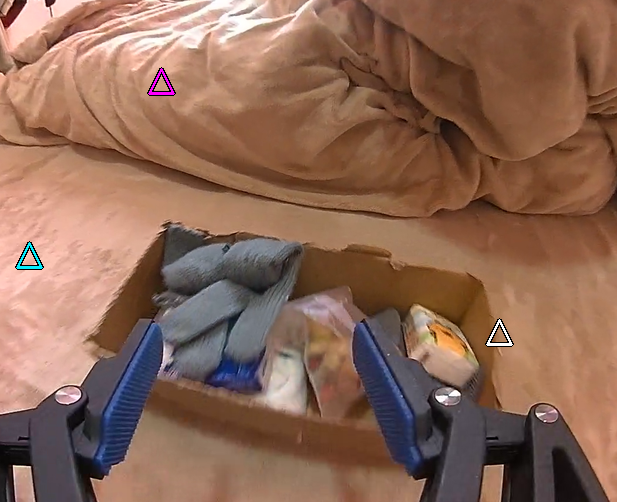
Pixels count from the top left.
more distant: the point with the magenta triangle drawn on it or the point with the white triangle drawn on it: The point with the magenta triangle drawn on it.
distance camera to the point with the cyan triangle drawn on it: 33 cm.
